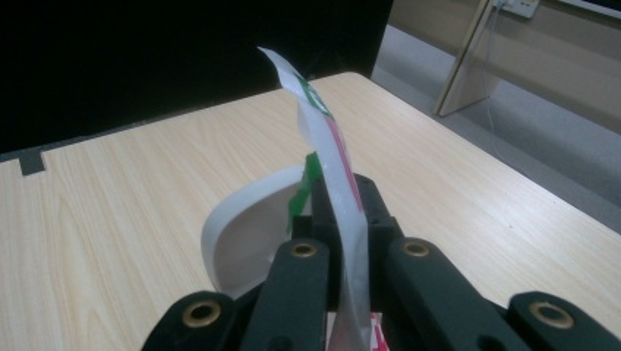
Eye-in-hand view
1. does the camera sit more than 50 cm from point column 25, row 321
no
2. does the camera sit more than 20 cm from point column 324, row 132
no
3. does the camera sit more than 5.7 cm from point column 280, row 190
yes
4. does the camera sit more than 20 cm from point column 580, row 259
yes
